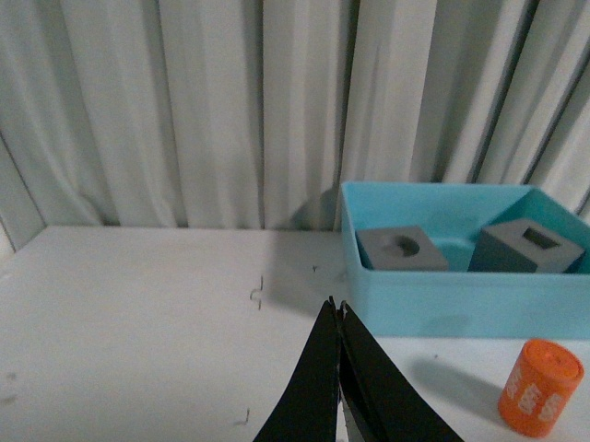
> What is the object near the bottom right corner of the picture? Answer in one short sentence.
It is an orange-red cylinder with pale markings on its side.
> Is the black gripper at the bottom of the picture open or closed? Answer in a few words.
Closed, tips together
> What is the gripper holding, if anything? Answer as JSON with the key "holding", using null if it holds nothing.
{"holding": null}
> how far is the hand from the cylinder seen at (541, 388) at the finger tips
315 mm from the fingertips.
